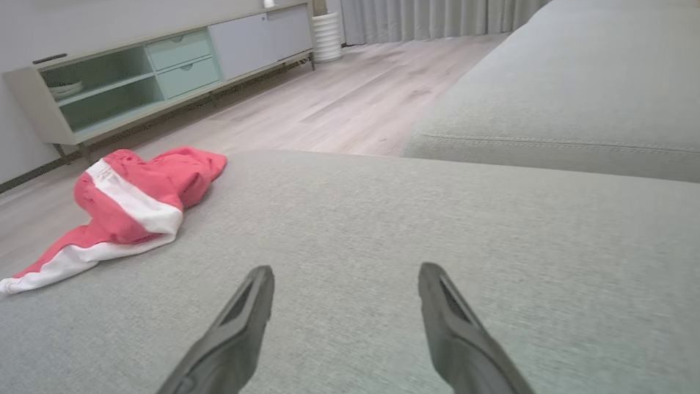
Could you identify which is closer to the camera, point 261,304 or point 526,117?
point 261,304

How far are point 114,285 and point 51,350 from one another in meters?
0.060

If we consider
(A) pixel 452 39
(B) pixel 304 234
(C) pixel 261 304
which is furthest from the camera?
(A) pixel 452 39

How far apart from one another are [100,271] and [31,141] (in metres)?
2.163

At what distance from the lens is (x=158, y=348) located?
0.202 metres

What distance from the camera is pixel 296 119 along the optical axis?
199.7cm

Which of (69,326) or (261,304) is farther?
(69,326)

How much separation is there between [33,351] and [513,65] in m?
0.786

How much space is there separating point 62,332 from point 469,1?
380.2 centimetres

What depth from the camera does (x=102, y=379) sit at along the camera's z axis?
19.0 cm

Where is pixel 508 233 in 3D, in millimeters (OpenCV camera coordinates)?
(103, 24, 236)

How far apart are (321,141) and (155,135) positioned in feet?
3.878

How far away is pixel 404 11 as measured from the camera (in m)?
3.670

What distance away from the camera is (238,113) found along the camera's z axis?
2.325 meters

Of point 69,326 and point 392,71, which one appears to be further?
point 392,71

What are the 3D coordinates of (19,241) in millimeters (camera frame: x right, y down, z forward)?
(-1201, 154, 1241)

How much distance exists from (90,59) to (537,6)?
321.4 cm

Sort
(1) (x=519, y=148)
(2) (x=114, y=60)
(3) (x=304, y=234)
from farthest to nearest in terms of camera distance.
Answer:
(2) (x=114, y=60), (1) (x=519, y=148), (3) (x=304, y=234)

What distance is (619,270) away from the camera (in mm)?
191

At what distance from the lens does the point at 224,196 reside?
0.379 metres

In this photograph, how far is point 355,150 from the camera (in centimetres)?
148.0

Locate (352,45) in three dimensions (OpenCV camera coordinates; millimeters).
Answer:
(23, -1578, 4056)

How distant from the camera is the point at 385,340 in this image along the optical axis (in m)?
0.176
